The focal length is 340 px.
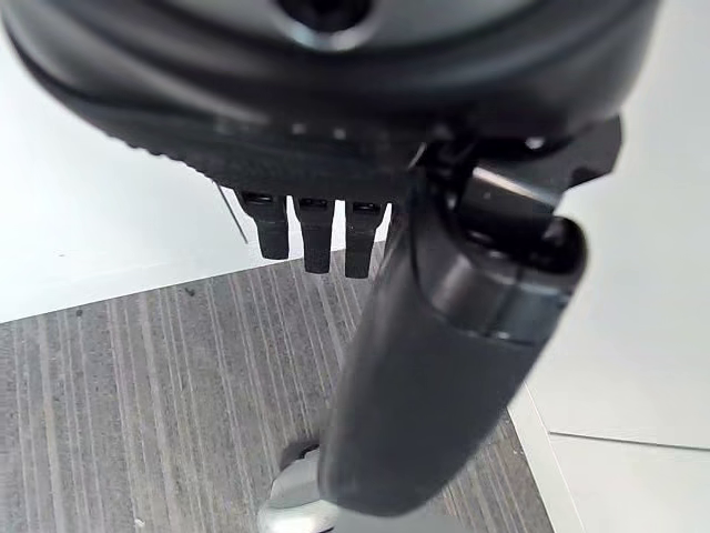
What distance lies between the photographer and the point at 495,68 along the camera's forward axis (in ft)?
0.131

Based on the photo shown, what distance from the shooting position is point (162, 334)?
0.590 metres

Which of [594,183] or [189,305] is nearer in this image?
[594,183]

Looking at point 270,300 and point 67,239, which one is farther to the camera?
point 270,300

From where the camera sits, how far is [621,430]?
0.381 m

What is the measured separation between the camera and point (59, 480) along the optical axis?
0.518 metres

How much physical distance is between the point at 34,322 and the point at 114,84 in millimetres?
756

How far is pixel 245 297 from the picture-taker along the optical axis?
0.626 metres

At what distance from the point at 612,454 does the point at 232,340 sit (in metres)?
0.586

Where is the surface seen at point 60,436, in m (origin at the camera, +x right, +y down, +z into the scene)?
(-0.497, 0.251, 0.532)

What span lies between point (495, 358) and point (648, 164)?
0.314 metres

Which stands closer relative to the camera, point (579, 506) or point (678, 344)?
point (678, 344)

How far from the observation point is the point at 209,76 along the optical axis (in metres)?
0.044

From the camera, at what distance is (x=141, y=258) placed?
55.6 cm

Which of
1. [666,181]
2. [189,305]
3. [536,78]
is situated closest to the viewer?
[536,78]

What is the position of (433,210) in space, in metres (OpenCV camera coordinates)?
(0.010, -0.011, 0.053)

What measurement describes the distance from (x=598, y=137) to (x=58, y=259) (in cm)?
67.6

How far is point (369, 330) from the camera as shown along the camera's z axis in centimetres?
6.4

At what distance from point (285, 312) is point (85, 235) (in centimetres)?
31.7

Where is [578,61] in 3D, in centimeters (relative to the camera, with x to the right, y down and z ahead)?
(2.5, -2.6, 4.0)

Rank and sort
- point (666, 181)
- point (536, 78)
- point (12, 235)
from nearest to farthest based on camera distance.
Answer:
point (536, 78)
point (666, 181)
point (12, 235)

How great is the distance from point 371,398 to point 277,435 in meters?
0.586

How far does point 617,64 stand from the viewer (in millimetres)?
43
